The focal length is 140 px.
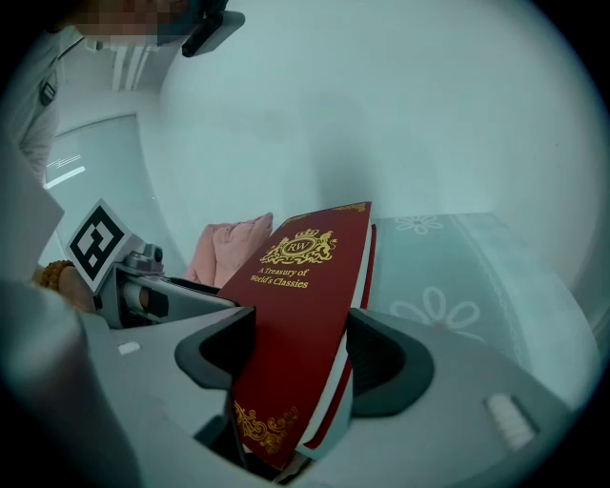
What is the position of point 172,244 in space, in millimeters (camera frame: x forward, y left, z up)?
(1389, 1588, -56)

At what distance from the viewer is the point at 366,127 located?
0.432 m

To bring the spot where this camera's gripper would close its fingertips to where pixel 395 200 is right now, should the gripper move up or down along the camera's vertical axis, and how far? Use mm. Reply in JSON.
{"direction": "up", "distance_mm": 211}

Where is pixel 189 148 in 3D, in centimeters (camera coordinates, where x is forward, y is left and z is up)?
(93.3, 99.5, 80.0)

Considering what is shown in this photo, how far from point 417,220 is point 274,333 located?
0.619m

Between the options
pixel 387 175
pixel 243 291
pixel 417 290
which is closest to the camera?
pixel 243 291

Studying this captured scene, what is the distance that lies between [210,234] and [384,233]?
0.994 m

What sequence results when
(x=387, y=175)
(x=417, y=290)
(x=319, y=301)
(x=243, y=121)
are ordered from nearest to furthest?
(x=319, y=301) → (x=417, y=290) → (x=387, y=175) → (x=243, y=121)

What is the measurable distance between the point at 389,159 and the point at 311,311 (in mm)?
594

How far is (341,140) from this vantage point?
49.7 centimetres

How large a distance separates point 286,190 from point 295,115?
356 mm

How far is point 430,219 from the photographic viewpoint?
1.454 ft

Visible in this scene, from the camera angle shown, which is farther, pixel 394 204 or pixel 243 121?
pixel 243 121

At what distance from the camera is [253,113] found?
0.586 metres

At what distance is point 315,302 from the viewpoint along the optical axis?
9.6 cm

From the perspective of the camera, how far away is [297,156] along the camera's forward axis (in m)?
0.609

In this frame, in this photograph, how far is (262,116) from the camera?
1.891 ft

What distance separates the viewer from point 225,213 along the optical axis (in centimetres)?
104.6

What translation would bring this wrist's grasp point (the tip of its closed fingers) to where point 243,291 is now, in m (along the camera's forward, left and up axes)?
(0.015, 0.048, 0.006)

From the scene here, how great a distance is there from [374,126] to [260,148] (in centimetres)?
54.9

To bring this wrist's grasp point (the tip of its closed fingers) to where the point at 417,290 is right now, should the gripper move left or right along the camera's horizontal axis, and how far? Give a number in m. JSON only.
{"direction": "right", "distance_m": 0.255}

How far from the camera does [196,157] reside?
934 mm

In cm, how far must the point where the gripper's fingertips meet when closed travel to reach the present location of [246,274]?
6.1

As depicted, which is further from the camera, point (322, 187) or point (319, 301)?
point (322, 187)

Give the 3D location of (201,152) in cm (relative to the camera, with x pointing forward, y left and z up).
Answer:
(88.5, 79.2, 67.8)

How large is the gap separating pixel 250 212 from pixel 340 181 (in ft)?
2.014
